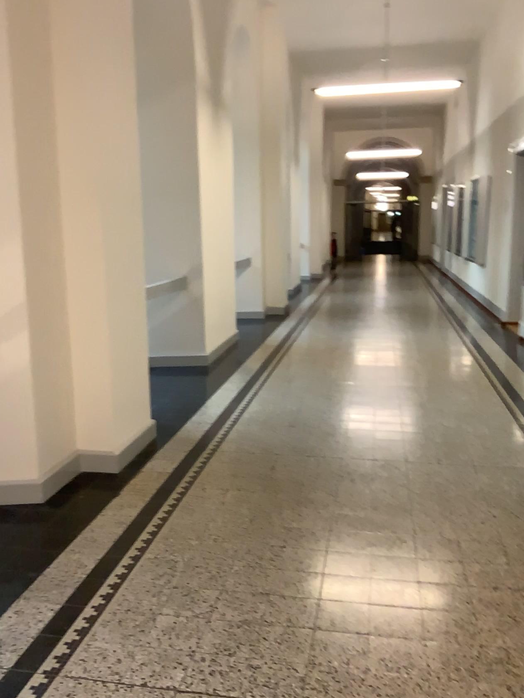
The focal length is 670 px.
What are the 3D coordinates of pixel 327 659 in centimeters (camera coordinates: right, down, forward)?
(23, 107, 233)

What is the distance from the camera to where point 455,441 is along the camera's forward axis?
4.50m

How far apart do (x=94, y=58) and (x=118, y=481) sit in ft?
7.96

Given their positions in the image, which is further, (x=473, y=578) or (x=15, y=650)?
(x=473, y=578)

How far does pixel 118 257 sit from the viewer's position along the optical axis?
411cm

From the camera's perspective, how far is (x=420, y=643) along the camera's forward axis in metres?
2.41

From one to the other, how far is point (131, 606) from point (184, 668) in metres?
0.45

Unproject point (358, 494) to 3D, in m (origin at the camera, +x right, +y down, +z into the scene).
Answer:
(0.53, 0.80, 3.69)

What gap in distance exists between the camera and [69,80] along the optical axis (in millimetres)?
3600

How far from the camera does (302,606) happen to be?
2636mm

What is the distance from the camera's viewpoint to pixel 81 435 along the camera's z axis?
402cm

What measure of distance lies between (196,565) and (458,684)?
120 cm

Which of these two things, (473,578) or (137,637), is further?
(473,578)

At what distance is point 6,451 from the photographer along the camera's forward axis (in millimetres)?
3618

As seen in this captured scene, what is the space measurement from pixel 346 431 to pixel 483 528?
152 cm

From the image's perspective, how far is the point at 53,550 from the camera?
313cm

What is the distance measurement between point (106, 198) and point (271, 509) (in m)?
2.01

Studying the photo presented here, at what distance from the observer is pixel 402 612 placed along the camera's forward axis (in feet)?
8.50

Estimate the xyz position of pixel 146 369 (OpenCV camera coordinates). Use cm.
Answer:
(-81, 15, 470)

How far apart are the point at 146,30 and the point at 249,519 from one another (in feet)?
11.9
